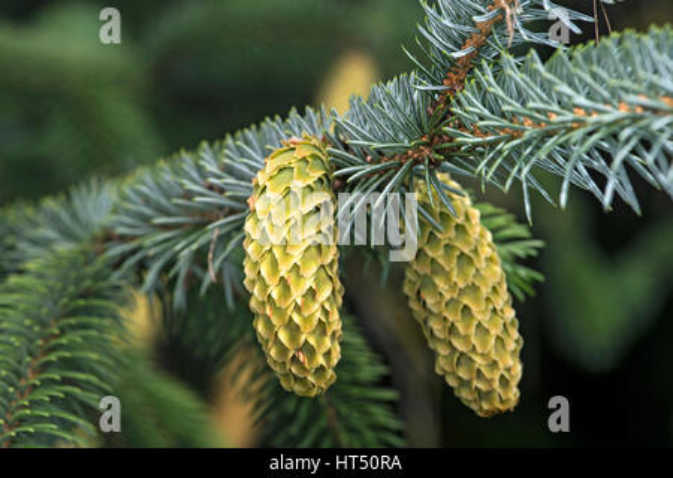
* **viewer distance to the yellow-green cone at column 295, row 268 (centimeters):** 25.6
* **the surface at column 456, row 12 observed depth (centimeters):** 26.7
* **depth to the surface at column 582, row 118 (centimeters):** 23.9
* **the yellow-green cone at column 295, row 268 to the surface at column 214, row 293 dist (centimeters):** 12.0
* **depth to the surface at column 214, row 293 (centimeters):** 37.1
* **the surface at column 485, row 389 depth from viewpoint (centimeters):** 27.9
